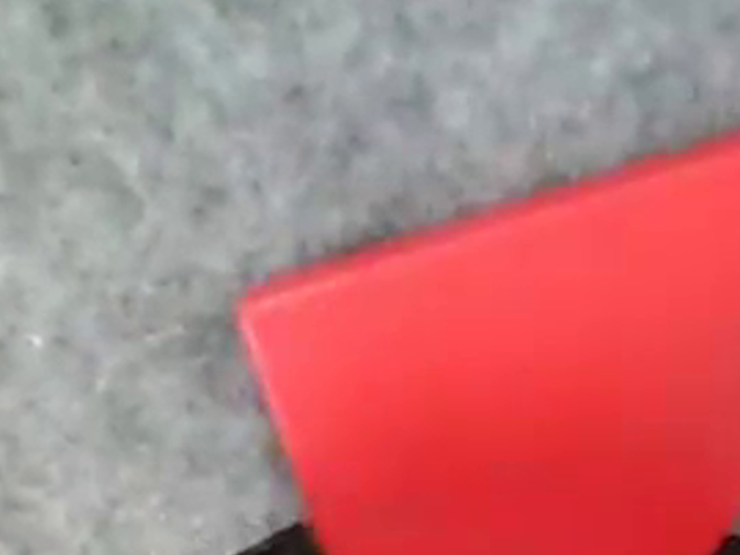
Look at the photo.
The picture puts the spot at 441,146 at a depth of twelve centimetres.
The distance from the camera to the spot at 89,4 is twelve centimetres.
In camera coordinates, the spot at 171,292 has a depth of thirteen centimetres.
